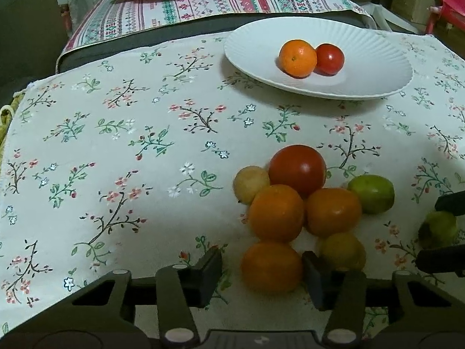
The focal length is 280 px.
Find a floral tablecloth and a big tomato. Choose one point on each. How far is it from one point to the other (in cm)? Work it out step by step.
Floral tablecloth: pixel (121, 145), depth: about 22.4 cm
Big tomato: pixel (297, 169), depth: about 17.6 cm
Offset in the image plane: about 15.2 cm
Depth offset = 22.4 - 17.6 = 4.8 cm
Straight-line distance = sqrt(offset in the image plane^2 + depth offset^2) = sqrt(15.2^2 + 4.8^2) = 15.9 cm
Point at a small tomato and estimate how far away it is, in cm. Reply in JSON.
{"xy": [330, 58], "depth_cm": 27.5}
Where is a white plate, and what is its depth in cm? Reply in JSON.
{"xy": [254, 49], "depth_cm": 28.9}
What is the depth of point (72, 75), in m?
0.269
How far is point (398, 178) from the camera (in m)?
0.206
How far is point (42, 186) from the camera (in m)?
0.190
